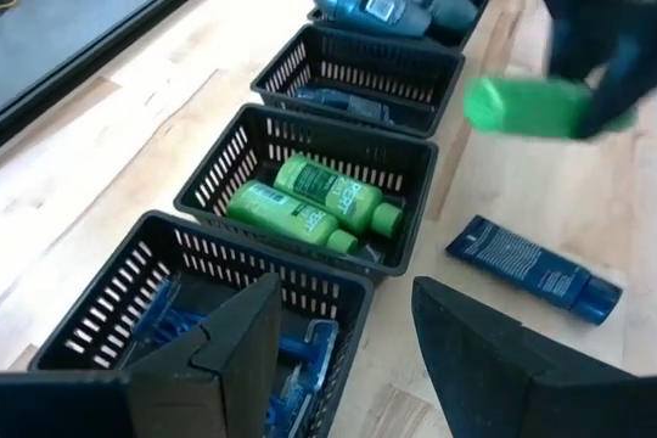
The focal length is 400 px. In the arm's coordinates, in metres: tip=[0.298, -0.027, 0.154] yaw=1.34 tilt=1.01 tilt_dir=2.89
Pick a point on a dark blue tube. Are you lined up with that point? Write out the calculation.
Dark blue tube: at (533, 268)
Where the gripper would land if it went straight down: (325, 396)
Offset right in the image: about 0.145 m
Offset up in the image: about 0.090 m
Image right, in the arm's axes = (cos(yaw), sin(yaw)) = (cos(1.34), sin(1.34)) = (0.229, 0.973)
Image up, in the arm's axes = (-sin(yaw), cos(yaw)) = (-0.973, 0.229)
Move = offset right * image right + offset up * image up = 0.145 * (0.229, 0.973) + 0.090 * (-0.973, 0.229) = (-0.054, 0.162) m
New position = tip + move = (0.298, -0.027) + (-0.054, 0.162) = (0.244, 0.135) m
Distance to move = sqrt((-0.054)^2 + 0.162^2) = 0.171 m
Lined up (within 0.02 m)? 0.171 >= 0.02, so no
